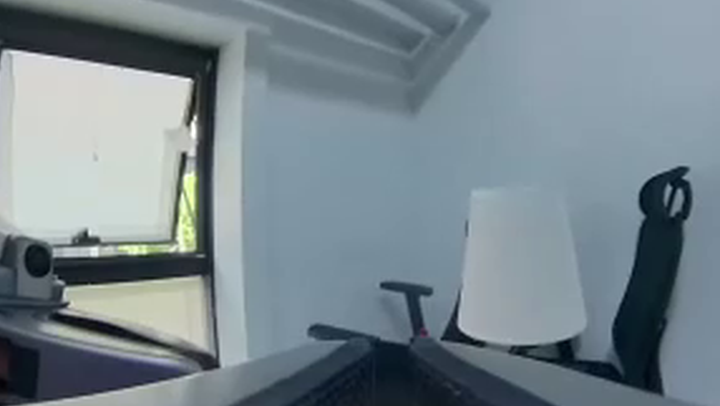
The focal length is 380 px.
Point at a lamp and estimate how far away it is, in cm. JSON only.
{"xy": [522, 283], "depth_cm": 38.9}
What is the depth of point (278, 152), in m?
1.471
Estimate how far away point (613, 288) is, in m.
1.275
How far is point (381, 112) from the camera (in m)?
1.887
